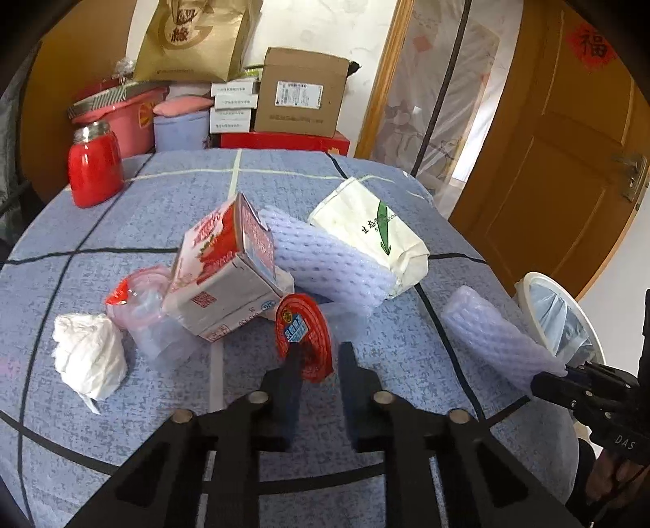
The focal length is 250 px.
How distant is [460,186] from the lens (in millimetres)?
1306

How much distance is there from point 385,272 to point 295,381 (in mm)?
97

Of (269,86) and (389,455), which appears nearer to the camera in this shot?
(389,455)

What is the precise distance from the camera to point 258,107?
1.794 feet

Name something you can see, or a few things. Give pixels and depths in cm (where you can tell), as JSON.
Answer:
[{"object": "red jar", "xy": [95, 166]}, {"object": "crumpled tissue", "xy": [87, 357]}, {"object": "blue tablecloth", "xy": [406, 365], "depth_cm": 14.5}, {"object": "red foil lid", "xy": [304, 329], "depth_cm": 11.4}, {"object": "red-and-white milk carton", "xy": [223, 276], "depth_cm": 9.6}, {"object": "clear plastic cup", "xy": [150, 317]}]

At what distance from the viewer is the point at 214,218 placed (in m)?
0.13

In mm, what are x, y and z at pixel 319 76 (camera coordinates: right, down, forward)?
(-9, -570, 508)

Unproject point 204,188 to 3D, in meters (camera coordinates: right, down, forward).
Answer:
(-0.134, -0.109, 0.247)

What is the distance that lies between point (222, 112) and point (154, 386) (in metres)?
0.70

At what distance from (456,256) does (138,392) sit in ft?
0.97

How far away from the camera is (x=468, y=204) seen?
1263 millimetres

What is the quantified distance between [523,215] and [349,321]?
3.686 feet

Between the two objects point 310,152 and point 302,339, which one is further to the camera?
point 310,152

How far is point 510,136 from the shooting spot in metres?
0.85

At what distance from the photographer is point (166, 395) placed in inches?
4.00

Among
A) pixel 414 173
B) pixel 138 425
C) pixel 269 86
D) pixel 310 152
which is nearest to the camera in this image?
pixel 138 425

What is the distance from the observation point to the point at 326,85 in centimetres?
53.7

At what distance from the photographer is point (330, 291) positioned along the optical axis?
158 mm
